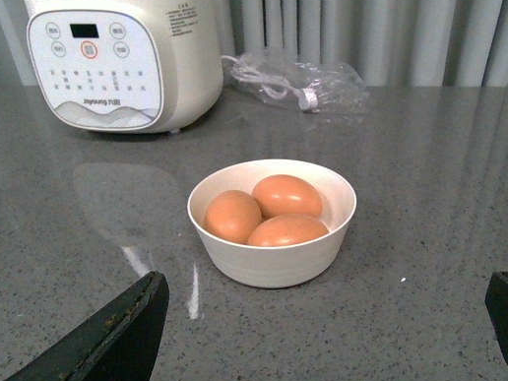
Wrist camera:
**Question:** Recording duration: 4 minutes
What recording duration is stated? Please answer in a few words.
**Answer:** 4 minutes

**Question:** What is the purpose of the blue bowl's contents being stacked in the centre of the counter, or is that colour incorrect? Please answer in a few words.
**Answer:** The bowl is white, not blue.

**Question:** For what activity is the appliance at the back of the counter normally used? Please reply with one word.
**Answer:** Cooking

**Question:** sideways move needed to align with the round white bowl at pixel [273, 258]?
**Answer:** Left 1.7 centimetres.

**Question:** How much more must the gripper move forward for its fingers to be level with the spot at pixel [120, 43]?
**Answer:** 35.7 centimetres.

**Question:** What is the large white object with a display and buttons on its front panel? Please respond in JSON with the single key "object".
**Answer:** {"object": "kitchen appliance"}

